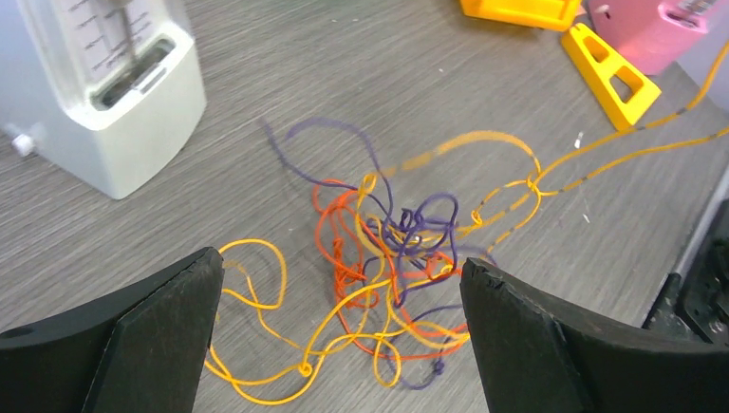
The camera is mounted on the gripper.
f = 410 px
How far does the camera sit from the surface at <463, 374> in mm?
284 mm.

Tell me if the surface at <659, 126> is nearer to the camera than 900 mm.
Yes.

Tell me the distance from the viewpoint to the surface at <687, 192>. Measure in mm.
468 mm.

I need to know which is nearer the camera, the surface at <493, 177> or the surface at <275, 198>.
The surface at <275, 198>.

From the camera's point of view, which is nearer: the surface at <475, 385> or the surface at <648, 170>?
The surface at <475, 385>.

